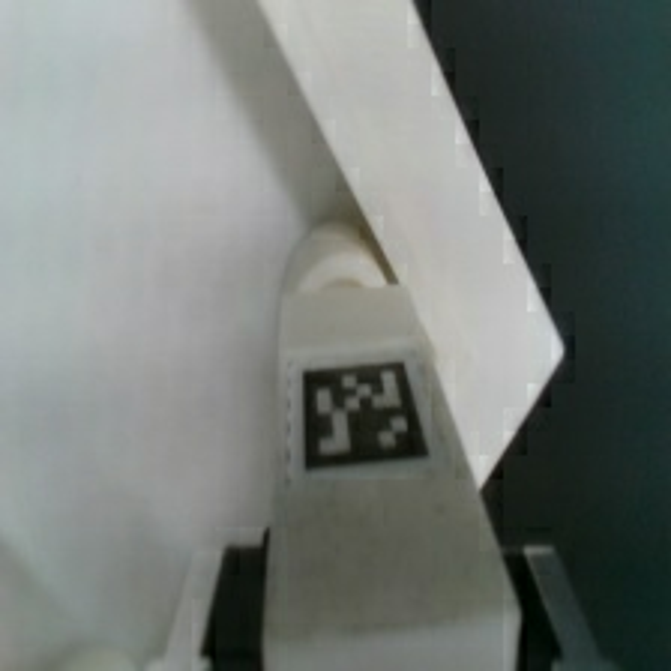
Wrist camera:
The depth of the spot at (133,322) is 143 mm.
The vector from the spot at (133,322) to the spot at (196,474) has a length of 34 mm.
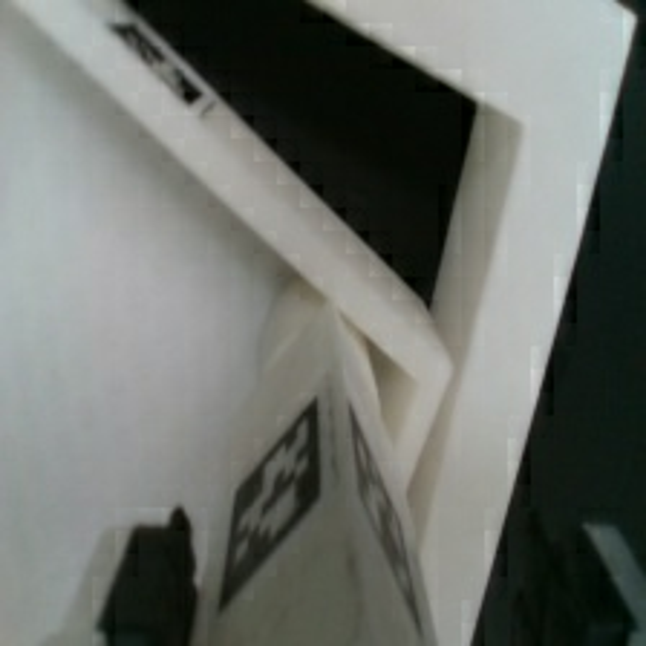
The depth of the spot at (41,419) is 139 mm.
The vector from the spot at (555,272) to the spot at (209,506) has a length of 107 mm.
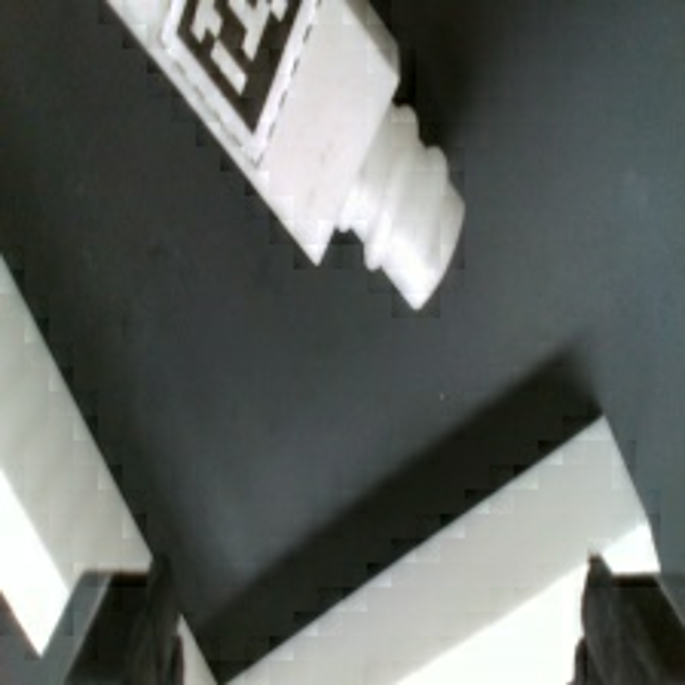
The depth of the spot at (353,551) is 165 mm.
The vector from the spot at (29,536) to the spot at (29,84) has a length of 72 mm.
